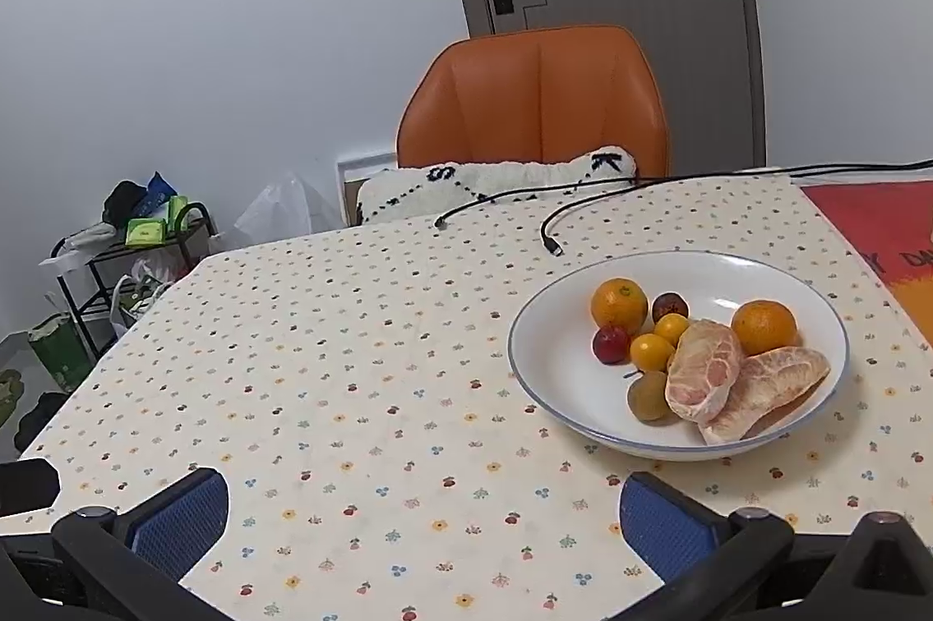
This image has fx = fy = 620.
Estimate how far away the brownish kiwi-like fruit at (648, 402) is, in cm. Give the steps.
True span: about 2.8 cm
Edges: (644, 373), (651, 423)
Apparent span = sqrt((651 - 644)^2 + (423 - 373)^2) = 50 px
Depth = focal length * true span / apparent span = 620 * 2.8 / 50 = 34.7 cm
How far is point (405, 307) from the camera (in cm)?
51.7
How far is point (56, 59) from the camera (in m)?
1.818
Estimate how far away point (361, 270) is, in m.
0.608
